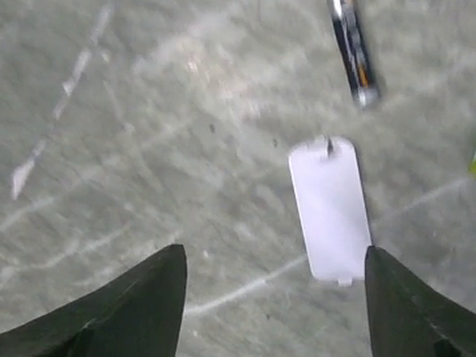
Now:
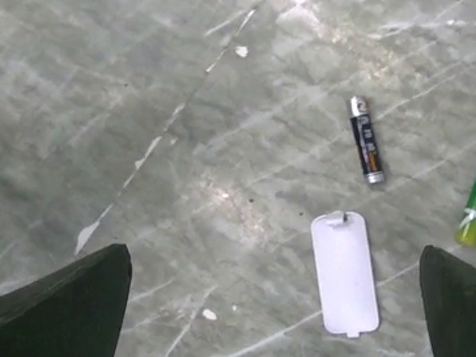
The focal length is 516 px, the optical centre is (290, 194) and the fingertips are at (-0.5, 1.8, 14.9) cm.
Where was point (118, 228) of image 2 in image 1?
[57, 167]
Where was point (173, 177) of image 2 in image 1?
[112, 102]
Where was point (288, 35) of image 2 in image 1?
out of view
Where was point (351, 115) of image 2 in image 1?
[333, 12]
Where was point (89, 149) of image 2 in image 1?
[4, 71]
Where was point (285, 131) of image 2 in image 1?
[248, 36]
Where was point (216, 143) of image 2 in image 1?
[160, 56]
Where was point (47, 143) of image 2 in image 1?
out of view
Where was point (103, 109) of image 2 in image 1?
[12, 17]
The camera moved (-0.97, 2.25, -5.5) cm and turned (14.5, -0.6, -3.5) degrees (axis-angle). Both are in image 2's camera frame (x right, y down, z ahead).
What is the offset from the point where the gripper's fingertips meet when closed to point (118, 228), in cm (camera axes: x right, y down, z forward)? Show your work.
Match in image 1: (57, 167)
Lens distortion: small
With the camera's turn undone = (57, 167) rotated by (-14.5, 0.6, 3.5) degrees = (58, 284)
Parallax in x = 58 − 118 = -60 px
Pixels from centre = 58 − 290 = -232 px
Depth = (focal length × move right − pixels from centre × move ahead) ÷ parallax = (516 × (-0.97) − (-232) × (-5.5)) ÷ (-60) = (-500.52 − 1276) ÷ (-60) = -1776.52 ÷ (-60) = 29.6 cm
Right of the camera = (x − centre x) × depth ÷ focal length = (118 − 290) × 29.6 ÷ 516 = -9.9 cm
Down from the camera = (y − centre y) × depth ÷ focal length = (228 − 194) × 29.6 ÷ 516 = 2.0 cm
Offset = (right, down, depth) − fingertips = (-9.9, 2.0, 29.6) − (-0.5, 1.8, 14.9) = (-9.4, 0.2, 14.7) cm
Between the fingers? no
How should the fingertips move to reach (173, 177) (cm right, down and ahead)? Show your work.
Match in image 1: (112, 102)
Lens distortion: small
With the camera's turn undone = (112, 102) rotated by (-14.5, 0.6, 3.5) degrees = (123, 223)
Parallax in x = 123 − 173 = -50 px
Pixels from centre = 123 − 290 = -167 px
Depth = (focal length × move right − pixels from centre × move ahead) ÷ parallax = (516 × (-0.97) − (-167) × (-5.5)) ÷ (-50) = (-500.52 − 918.5) ÷ (-50) = -1419.02 ÷ (-50) = 28.4 cm
Right of the camera = (x − centre x) × depth ÷ focal length = (173 − 290) × 28.4 ÷ 516 = -6.4 cm
Down from the camera = (y − centre y) × depth ÷ focal length = (177 − 194) × 28.4 ÷ 516 = -0.9 cm
Offset = (right, down, depth) − fingertips = (-6.4, -0.9, 28.4) − (-0.5, 1.8, 14.9) = (-5.9, -2.7, 13.5) cm
Between the fingers? no
